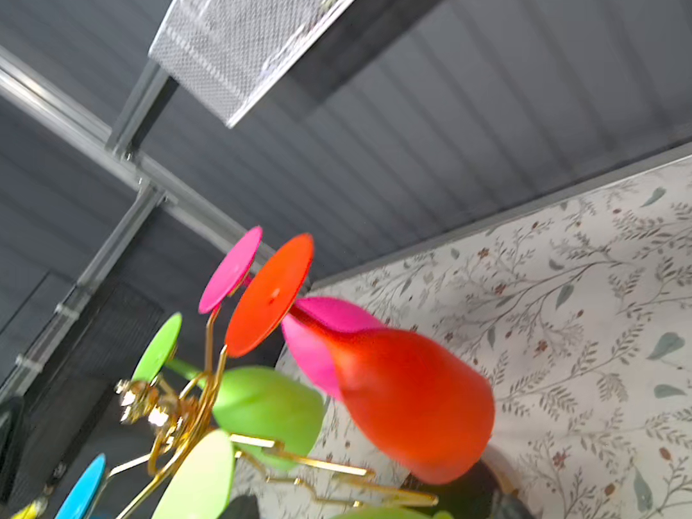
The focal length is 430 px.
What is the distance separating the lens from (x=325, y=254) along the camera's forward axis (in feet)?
3.078

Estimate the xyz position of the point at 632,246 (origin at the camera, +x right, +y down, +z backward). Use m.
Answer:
(0.300, -0.013, -0.430)

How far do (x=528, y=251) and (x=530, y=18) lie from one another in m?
0.249

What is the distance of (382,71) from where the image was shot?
54.3cm

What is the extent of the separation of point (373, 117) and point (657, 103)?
0.338 m

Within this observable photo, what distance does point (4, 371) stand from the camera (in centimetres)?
70.1

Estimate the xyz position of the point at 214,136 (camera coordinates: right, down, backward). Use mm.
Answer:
(-219, -194, -755)

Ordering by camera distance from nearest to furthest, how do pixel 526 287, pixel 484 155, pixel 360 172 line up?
pixel 526 287 → pixel 484 155 → pixel 360 172

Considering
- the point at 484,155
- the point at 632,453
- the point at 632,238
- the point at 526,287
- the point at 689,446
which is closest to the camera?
the point at 689,446

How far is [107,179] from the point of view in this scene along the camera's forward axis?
862 millimetres

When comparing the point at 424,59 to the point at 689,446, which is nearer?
the point at 689,446

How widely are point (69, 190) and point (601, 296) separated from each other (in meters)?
0.866

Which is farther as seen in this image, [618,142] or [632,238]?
[618,142]

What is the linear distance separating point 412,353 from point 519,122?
37.4cm

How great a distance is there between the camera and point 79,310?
2.495ft

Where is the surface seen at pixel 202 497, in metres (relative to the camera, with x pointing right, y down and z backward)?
(-0.059, 0.093, -0.182)

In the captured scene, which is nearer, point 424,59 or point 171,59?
point 171,59

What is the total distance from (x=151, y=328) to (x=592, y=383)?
0.734 metres

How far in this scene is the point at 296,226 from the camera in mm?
892

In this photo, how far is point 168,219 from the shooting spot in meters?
0.914

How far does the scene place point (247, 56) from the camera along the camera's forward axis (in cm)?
43.5

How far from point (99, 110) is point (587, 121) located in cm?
79.1

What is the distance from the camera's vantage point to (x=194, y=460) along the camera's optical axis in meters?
0.206
